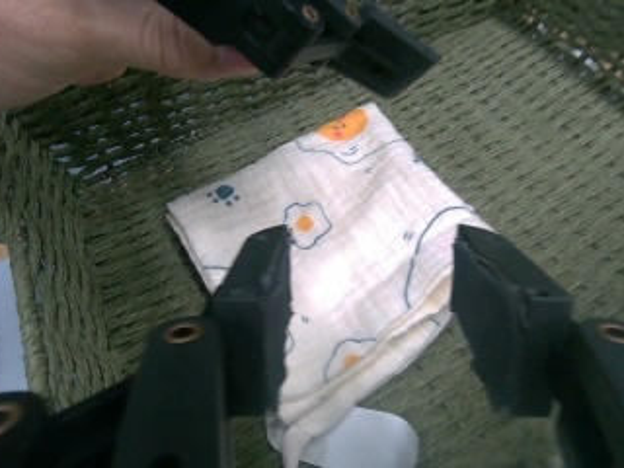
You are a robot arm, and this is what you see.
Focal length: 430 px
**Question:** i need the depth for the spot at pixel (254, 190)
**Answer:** Approximately 245 millimetres.

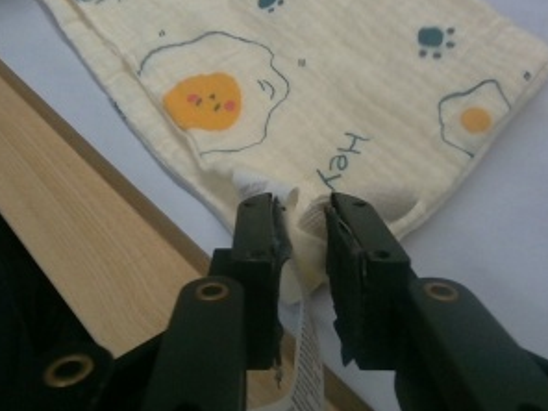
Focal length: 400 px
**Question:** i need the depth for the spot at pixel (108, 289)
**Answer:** Approximately 169 millimetres.

